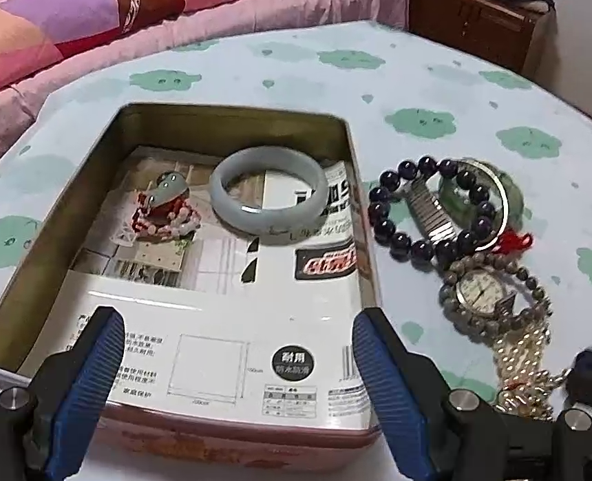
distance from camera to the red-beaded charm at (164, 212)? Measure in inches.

9.6 in

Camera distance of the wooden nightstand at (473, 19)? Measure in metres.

1.350 m

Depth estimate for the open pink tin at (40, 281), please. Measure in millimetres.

172 mm

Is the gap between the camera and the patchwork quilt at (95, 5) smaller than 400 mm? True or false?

False

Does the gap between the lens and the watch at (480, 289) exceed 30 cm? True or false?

False

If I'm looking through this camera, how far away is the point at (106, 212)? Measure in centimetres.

24.1 cm

